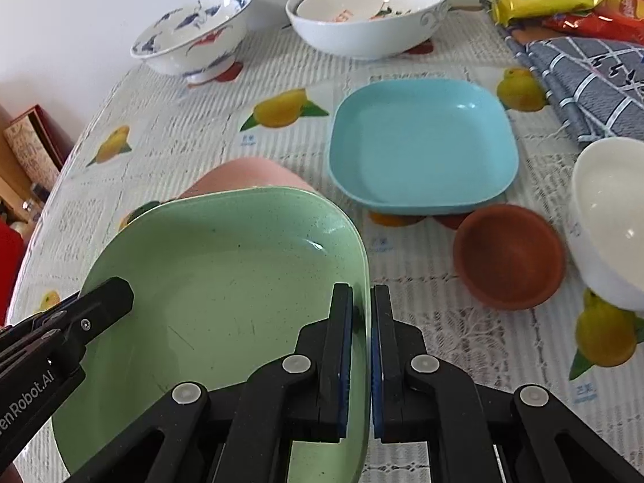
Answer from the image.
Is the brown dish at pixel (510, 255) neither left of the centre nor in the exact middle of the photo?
yes

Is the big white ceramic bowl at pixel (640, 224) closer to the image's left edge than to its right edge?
no

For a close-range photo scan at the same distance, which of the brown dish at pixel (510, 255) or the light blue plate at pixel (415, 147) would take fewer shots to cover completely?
the brown dish

